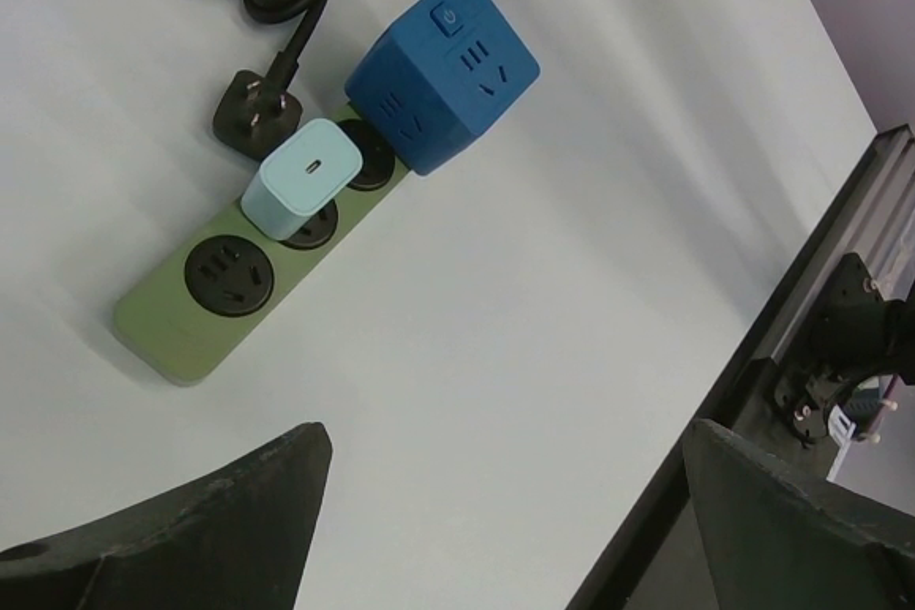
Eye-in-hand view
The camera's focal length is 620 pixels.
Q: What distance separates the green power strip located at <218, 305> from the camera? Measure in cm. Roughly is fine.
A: It's roughly 27 cm from the lens.
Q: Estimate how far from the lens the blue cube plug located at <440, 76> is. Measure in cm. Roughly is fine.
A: The camera is 27 cm from the blue cube plug located at <440, 76>.
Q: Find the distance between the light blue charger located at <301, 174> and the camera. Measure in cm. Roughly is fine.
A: That's 25 cm.
